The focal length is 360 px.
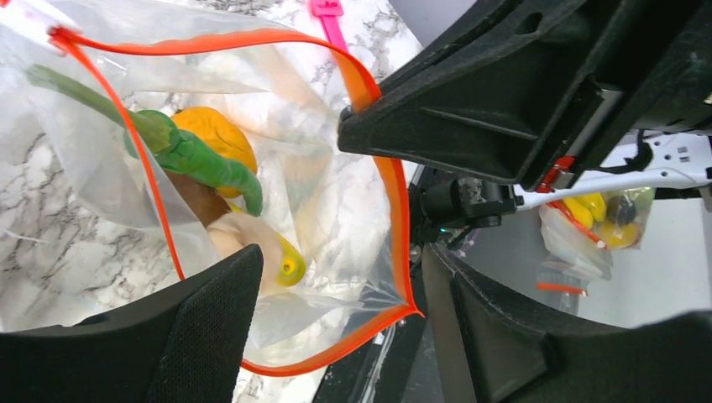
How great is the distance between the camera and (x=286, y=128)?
0.425 m

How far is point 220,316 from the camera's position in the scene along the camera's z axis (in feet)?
0.335

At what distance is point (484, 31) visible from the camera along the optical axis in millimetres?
138

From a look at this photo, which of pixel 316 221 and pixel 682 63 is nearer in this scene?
pixel 682 63

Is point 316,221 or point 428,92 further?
point 316,221

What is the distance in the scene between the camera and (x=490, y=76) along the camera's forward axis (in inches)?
5.34

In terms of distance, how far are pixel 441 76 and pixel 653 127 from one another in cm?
9.8

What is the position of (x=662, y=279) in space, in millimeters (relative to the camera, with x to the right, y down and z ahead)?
(897, 216, 1063)

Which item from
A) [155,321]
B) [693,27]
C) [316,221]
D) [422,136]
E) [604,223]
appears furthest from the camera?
[604,223]

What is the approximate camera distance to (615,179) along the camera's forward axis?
0.397m

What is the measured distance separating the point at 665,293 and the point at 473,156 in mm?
1246

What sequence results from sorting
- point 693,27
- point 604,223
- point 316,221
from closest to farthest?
point 693,27, point 316,221, point 604,223

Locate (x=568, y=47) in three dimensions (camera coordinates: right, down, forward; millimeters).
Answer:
(72, -55, 125)

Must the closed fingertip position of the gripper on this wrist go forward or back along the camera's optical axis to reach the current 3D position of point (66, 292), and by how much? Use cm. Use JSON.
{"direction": "forward", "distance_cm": 12.9}

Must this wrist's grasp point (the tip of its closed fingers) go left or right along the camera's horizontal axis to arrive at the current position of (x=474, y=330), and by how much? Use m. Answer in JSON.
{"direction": "right", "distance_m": 0.034}

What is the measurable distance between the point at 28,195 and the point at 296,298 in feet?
0.800

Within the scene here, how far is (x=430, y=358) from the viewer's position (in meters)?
0.514

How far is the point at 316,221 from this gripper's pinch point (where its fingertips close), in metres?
0.292

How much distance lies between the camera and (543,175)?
148 millimetres

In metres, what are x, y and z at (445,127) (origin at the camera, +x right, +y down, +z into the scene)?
(0.036, -0.033, 0.150)

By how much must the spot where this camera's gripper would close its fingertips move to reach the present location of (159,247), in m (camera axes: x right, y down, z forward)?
(-0.172, 0.018, 0.175)

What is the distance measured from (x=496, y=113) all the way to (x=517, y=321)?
0.101 metres

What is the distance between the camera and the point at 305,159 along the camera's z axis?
0.441 meters

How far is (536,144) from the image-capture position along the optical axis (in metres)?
0.144

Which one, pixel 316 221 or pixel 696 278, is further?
pixel 696 278

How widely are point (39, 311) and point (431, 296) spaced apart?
29.9cm
